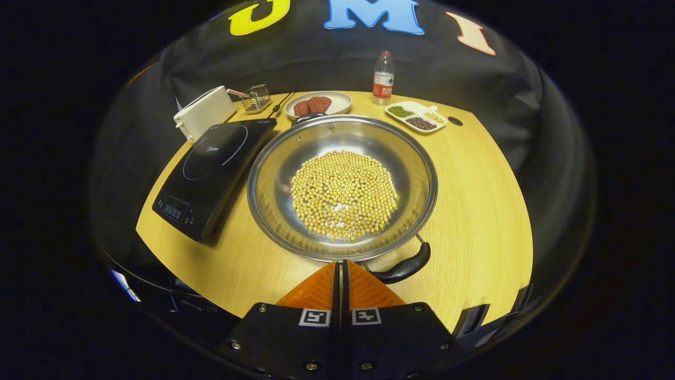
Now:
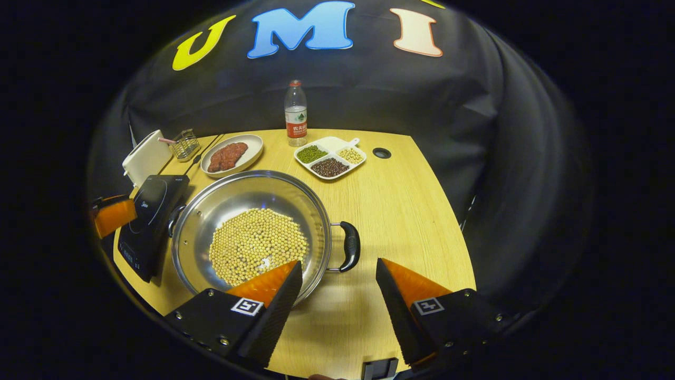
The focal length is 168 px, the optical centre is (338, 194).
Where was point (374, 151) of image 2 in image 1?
[449, 118]
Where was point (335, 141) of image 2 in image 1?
[416, 105]
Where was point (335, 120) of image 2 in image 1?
[412, 89]
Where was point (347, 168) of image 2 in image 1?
[435, 126]
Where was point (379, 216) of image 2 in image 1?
[467, 166]
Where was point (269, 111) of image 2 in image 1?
[347, 75]
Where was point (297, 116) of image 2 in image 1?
[388, 80]
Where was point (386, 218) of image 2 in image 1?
[472, 169]
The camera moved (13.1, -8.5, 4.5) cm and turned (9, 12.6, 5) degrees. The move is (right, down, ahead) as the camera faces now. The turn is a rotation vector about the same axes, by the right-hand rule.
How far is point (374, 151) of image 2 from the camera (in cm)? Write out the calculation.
Match in image 1: (449, 118)
Lens distortion: too large to triangulate
Depth by eye ≈ 46.4 cm
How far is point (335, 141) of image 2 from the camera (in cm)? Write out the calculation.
Match in image 1: (416, 105)
Lens distortion: too large to triangulate
Depth by eye ≈ 46.5 cm
